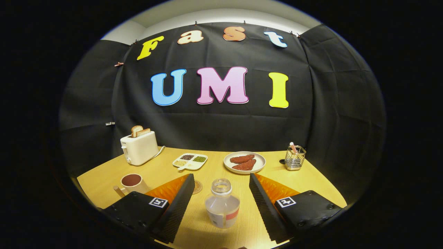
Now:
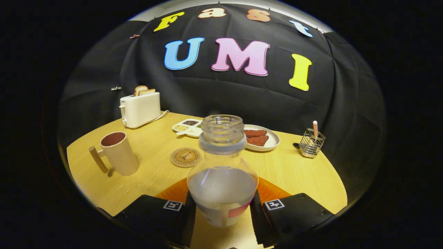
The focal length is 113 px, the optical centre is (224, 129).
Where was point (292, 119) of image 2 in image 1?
[278, 137]
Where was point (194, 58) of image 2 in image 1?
[180, 93]
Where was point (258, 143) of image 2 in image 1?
[247, 167]
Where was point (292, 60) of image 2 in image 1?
[269, 80]
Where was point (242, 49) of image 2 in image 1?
[222, 78]
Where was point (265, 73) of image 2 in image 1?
[246, 100]
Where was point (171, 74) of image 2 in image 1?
[161, 109]
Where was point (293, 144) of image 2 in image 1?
[280, 160]
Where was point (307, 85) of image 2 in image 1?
[286, 102]
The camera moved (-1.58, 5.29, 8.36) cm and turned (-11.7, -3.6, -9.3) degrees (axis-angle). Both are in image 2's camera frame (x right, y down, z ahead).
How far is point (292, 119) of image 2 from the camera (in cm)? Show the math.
In image 1: (278, 137)
Lens distortion: too large to triangulate
Estimated depth ≈ 65.9 cm
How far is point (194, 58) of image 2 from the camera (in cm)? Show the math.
In image 1: (180, 93)
Lens distortion: too large to triangulate
Estimated depth ≈ 58.8 cm
